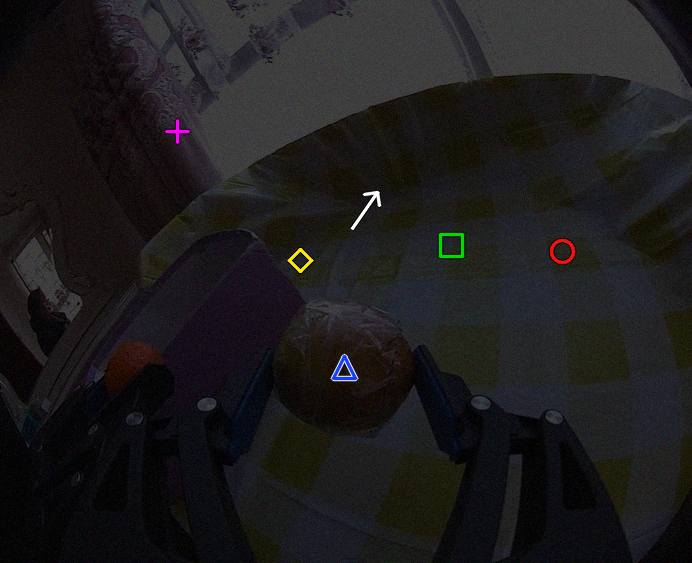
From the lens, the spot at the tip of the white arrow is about 46 cm away.
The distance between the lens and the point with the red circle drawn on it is 21 cm.
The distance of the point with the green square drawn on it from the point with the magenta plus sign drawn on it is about 61 cm.
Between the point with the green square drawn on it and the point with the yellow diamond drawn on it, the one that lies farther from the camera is the point with the yellow diamond drawn on it.
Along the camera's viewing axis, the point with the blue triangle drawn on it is 9 cm out.
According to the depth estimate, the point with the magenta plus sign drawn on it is 45 cm from the camera.
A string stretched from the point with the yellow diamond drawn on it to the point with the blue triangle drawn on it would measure 36 cm.
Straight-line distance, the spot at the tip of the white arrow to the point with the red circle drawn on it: 33 cm.
